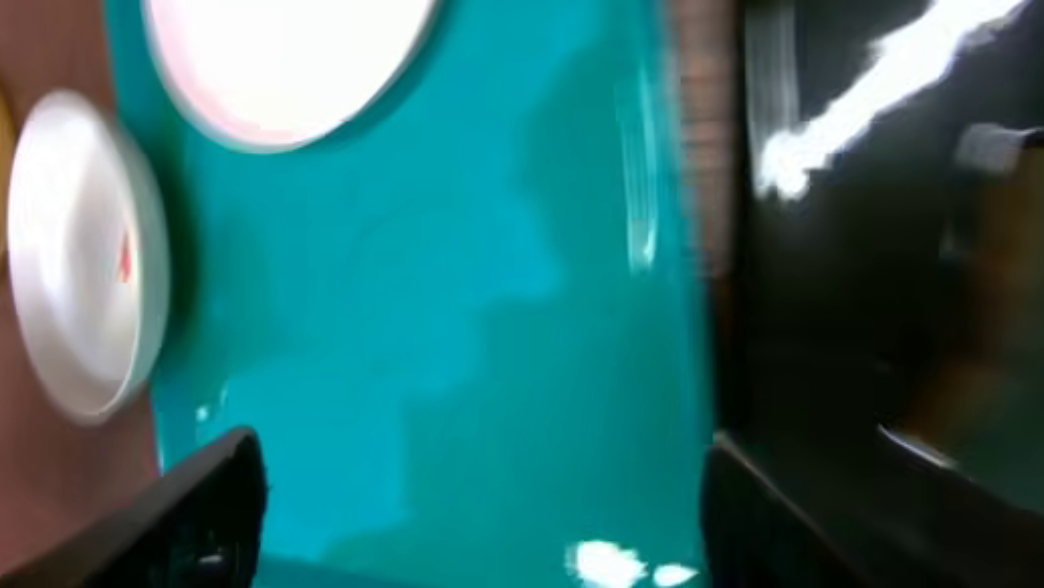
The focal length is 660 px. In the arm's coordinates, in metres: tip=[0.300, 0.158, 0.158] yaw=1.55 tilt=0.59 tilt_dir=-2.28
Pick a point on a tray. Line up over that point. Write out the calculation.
Tray: at (445, 267)
Going straight down, the gripper lands at: (687, 295)
Gap right in the image ≈ -0.104 m
Gap up in the image ≈ 0.003 m
Image right, in the arm's axes = (cos(yaw), sin(yaw)) = (cos(1.55), sin(1.55)) = (0.021, 1.000)
Image up, in the arm's axes = (-sin(yaw), cos(yaw)) = (-1.000, 0.021)
Move = gap right × image right + gap up × image up = -0.104 × (0.021, 1.000) + 0.003 × (-1.000, 0.021) = (-0.005, -0.104) m
Target = tip + move = (0.300, 0.158) + (-0.005, -0.104) = (0.295, 0.054) m
Length of the move = √((-0.005)² + (-0.104)²) = 0.104 m
Already lined up (within 0.02 m)? 0.104 ≥ 0.02, so no
